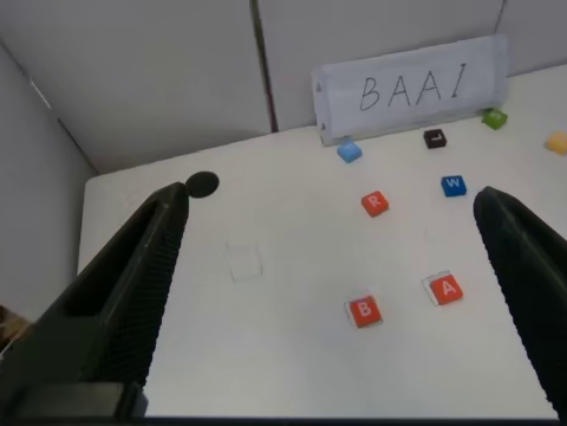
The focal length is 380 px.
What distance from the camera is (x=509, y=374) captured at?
0.429 m

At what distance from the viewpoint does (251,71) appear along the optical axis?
1.973 feet

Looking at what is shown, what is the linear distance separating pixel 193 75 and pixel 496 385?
22.94 inches

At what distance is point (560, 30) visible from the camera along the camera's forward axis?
2.228ft

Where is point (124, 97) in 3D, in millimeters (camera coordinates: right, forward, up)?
(-245, 597, 178)

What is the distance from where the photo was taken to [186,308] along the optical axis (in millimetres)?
523

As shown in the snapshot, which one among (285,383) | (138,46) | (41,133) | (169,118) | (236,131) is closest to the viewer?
(285,383)

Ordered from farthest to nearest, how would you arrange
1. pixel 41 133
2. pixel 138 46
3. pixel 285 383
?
1. pixel 41 133
2. pixel 138 46
3. pixel 285 383

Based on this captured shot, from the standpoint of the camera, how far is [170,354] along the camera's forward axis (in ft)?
1.601

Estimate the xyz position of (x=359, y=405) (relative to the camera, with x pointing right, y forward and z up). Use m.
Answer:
(0.087, 0.429, -0.218)

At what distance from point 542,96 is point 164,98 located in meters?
0.683

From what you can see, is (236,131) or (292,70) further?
(236,131)

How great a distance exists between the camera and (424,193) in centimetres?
59.2

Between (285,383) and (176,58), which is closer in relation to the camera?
(285,383)

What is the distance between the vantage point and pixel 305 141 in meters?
0.685

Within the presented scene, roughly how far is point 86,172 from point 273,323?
0.453m

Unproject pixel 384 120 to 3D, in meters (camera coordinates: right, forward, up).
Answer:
(0.179, 0.665, 0.164)

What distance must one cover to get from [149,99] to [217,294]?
0.324 m

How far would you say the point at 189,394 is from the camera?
45.7 centimetres

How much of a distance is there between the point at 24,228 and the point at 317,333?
1.295 ft

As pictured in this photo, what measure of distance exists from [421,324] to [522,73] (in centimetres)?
58.1

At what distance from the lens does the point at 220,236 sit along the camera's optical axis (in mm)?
586

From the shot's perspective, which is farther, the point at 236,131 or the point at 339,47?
the point at 236,131
